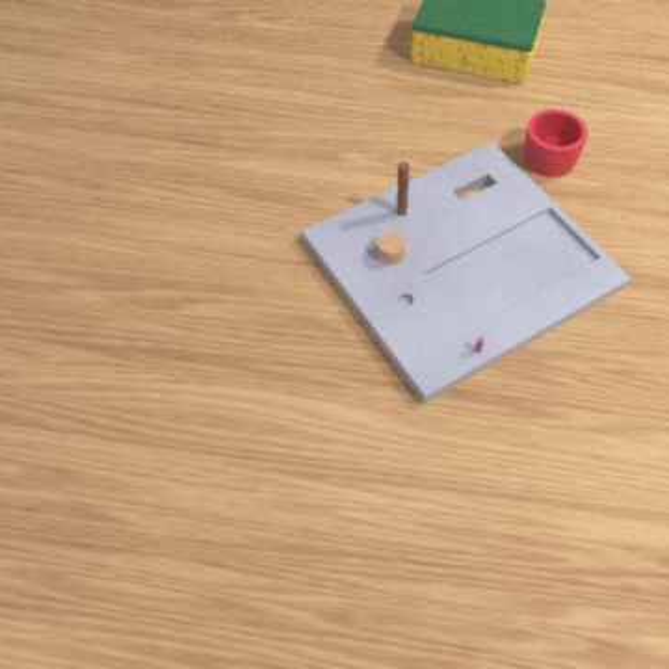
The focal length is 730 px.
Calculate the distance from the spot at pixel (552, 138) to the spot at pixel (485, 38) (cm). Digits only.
9

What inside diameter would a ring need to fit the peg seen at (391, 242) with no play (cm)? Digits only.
2

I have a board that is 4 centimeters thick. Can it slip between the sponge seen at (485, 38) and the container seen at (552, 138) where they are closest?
yes

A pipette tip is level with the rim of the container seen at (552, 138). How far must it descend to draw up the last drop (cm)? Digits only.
2

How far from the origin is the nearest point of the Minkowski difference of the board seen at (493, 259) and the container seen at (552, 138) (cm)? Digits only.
1

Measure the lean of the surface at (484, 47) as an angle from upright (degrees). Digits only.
3

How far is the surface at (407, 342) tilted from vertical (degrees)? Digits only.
90

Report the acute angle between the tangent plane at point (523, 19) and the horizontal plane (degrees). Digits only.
0

